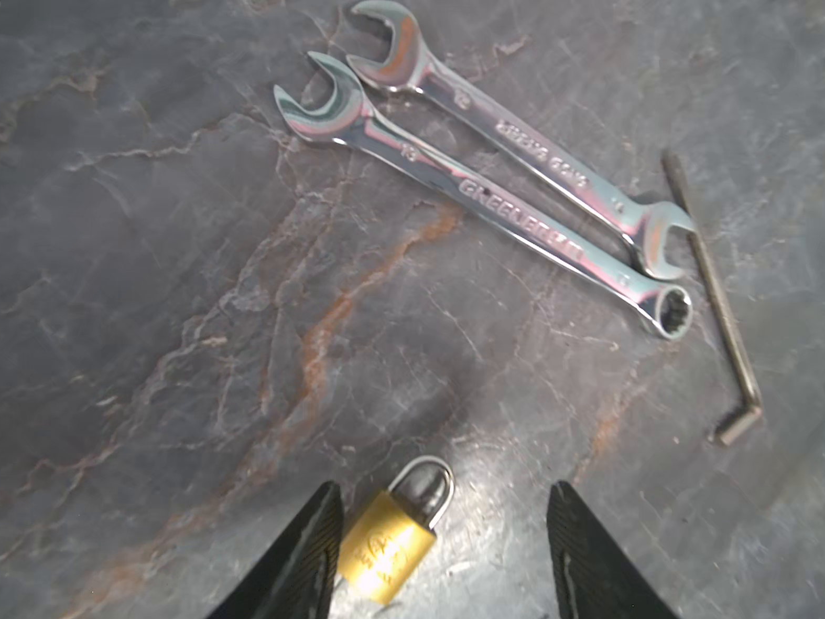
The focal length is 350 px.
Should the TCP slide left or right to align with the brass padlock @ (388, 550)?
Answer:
Left
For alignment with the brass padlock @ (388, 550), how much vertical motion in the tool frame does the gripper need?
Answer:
0.9 inches down
